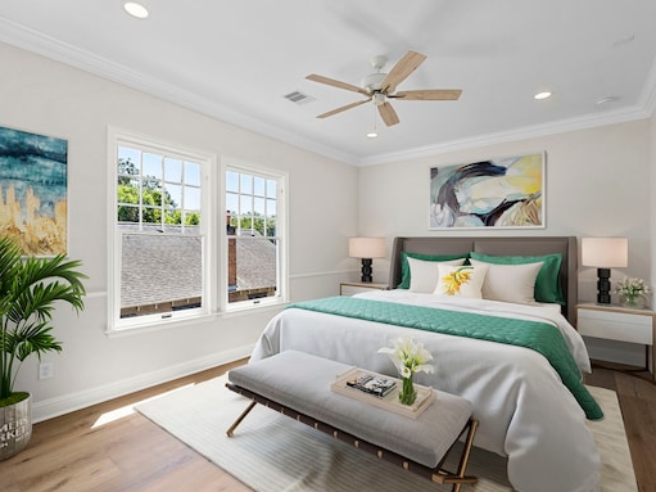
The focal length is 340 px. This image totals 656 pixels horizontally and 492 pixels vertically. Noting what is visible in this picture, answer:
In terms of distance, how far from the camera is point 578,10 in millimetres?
2029

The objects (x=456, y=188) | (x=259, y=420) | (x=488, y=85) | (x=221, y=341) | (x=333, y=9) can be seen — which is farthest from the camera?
(x=456, y=188)

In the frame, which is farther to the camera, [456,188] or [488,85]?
[456,188]

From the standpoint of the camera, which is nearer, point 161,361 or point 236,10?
point 236,10

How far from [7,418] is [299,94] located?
316 centimetres

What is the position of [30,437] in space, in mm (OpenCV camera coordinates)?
(-1862, 1197, 2208)

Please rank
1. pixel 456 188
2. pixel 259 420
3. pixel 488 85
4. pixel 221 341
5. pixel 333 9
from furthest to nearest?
pixel 456 188 > pixel 221 341 > pixel 488 85 > pixel 259 420 > pixel 333 9

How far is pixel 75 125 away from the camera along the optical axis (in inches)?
105

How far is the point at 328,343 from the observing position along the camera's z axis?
2555 mm

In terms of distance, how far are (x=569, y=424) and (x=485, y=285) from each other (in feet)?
6.67

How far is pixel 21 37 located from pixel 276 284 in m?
3.11

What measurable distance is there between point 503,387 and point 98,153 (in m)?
3.29

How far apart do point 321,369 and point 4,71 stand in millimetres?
2898

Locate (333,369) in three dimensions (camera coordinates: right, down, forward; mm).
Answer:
(35, 779, 2178)

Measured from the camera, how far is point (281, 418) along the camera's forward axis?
8.24 feet

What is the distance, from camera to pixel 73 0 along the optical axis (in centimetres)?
208

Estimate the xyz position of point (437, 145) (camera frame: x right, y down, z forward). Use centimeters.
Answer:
(152, -139, 471)

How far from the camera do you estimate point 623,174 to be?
354 cm

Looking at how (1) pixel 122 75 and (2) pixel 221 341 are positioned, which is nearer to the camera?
(1) pixel 122 75

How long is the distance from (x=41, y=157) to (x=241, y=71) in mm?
1601

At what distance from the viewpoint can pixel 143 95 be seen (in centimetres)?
306

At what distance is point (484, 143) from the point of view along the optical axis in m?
4.35

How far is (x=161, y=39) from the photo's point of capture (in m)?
2.43
